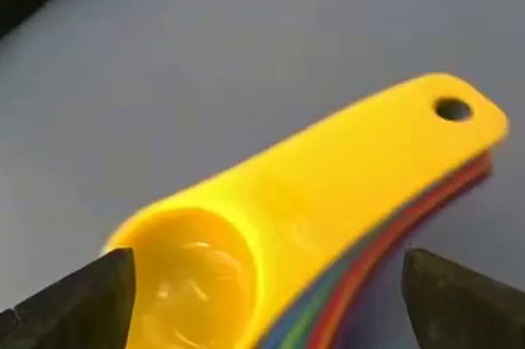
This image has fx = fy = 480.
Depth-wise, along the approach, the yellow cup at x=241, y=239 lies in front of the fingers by 1.9 centimetres.
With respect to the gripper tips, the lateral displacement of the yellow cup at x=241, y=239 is 0.6 centimetres to the left.
